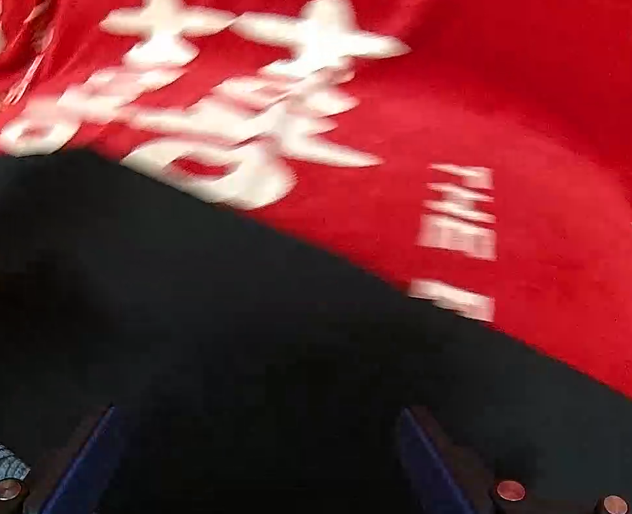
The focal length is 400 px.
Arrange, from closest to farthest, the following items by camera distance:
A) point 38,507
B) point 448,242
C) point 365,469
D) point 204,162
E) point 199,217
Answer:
point 38,507
point 365,469
point 199,217
point 448,242
point 204,162

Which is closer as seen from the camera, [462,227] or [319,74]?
[462,227]

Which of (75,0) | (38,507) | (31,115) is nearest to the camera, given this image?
(38,507)

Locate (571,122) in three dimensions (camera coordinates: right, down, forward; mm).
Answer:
(267, -143, 340)

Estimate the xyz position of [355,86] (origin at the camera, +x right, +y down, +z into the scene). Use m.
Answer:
(0.041, -0.159, 0.355)

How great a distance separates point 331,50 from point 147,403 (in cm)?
35.9

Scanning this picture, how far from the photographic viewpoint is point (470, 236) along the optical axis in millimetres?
217

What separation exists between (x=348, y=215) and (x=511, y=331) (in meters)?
0.104

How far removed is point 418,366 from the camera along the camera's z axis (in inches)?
5.37

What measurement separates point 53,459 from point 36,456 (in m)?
0.074

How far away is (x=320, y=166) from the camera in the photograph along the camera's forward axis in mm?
249

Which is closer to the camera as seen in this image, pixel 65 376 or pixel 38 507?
pixel 38 507

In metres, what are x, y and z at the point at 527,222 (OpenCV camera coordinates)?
(0.138, -0.025, 0.236)

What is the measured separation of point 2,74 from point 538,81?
73.4cm

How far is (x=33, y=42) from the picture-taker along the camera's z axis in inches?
17.38

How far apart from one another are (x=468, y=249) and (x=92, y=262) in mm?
190

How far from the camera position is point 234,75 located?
36.8 centimetres

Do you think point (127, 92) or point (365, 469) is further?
point (127, 92)

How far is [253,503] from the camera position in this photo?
11.2cm

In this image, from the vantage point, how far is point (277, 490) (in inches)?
4.50

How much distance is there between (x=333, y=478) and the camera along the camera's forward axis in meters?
0.116

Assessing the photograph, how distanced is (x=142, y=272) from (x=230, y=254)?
0.039 m

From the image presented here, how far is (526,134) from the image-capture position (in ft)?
1.116
